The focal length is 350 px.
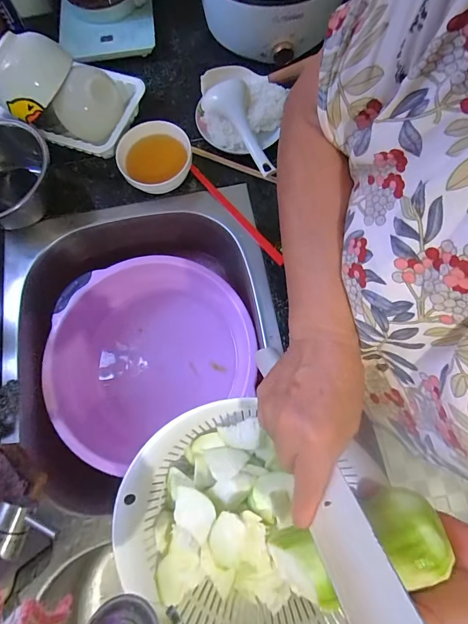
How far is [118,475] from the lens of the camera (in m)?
0.519

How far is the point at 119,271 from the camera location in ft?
1.900

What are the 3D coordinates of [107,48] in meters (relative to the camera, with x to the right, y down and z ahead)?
(-0.234, -0.488, 0.595)

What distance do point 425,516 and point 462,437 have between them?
0.062 meters

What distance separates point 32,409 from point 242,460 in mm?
320

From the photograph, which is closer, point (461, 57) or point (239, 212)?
point (461, 57)

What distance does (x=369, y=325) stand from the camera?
28.0 cm

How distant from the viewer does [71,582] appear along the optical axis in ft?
1.944

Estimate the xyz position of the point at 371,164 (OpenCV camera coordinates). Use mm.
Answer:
(103, -113, 257)

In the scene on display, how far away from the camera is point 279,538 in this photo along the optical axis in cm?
31.5

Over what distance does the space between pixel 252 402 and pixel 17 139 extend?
0.534 m

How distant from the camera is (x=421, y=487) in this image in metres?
0.465

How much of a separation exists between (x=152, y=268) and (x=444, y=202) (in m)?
0.468

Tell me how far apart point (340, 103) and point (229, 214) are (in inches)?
12.61

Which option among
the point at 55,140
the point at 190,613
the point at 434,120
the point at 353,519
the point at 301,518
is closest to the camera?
the point at 434,120

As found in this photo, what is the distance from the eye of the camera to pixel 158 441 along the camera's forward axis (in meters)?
0.394

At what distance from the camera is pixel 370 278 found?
10.23 inches

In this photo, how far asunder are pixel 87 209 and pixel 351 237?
1.500 ft

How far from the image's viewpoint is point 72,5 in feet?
1.893

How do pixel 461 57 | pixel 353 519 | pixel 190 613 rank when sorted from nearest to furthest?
1. pixel 461 57
2. pixel 353 519
3. pixel 190 613

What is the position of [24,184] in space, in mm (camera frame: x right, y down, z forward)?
(-350, -216, 560)

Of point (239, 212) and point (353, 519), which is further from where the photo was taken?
point (239, 212)
